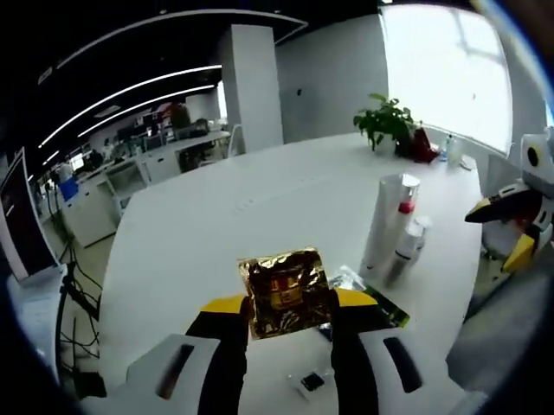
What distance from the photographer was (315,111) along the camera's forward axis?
2877mm

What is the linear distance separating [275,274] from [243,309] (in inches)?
1.45

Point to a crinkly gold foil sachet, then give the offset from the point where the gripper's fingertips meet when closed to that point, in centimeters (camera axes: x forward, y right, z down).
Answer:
(286,290), offset (-1.3, 0.6, 0.4)

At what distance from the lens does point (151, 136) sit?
10.248 ft

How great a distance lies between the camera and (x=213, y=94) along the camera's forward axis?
4.453 m

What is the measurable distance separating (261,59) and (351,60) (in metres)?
1.374

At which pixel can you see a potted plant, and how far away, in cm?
[385, 119], 75.2 cm

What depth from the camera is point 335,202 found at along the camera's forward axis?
0.503m

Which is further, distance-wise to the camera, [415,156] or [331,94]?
[331,94]

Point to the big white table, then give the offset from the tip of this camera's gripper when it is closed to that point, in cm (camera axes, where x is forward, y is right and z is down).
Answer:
(216, 226), offset (33.7, -16.6, 0.0)

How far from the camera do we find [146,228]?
1.568ft

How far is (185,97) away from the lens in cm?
393.1

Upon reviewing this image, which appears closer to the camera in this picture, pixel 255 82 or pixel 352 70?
pixel 352 70

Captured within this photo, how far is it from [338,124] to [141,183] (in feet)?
9.296

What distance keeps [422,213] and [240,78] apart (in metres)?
2.800

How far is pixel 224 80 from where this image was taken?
8.009 ft

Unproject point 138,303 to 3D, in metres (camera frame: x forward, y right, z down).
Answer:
(0.246, -0.286, 0.196)

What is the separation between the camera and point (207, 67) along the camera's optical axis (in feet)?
11.843

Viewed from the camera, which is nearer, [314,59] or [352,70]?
[352,70]

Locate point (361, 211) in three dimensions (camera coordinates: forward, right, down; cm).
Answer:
(45.2, 21.3, 1.2)
